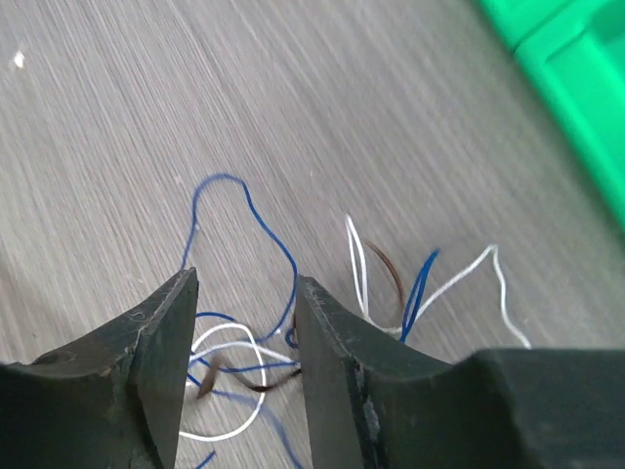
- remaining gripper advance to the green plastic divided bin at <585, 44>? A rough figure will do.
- Approximately 110 mm.
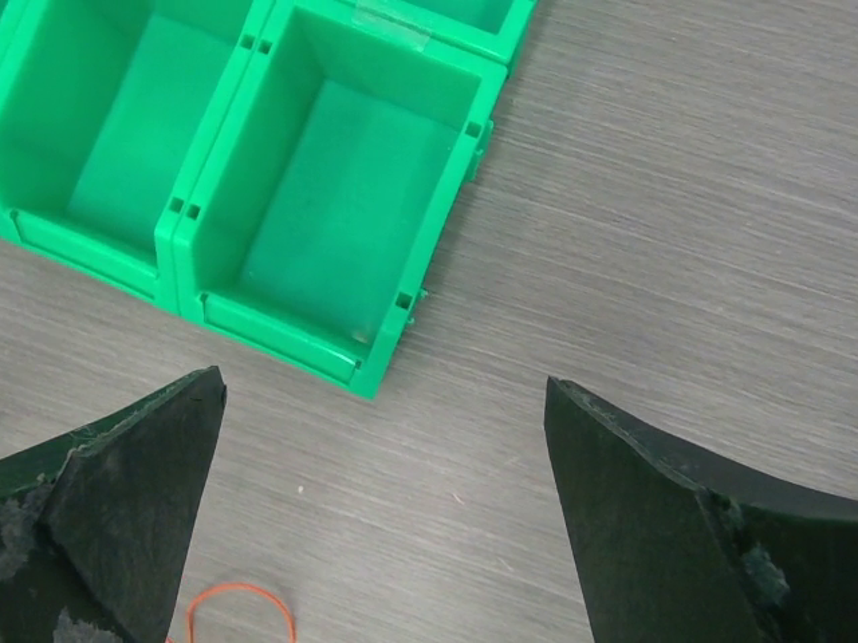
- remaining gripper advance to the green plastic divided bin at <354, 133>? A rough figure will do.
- Approximately 240 mm.
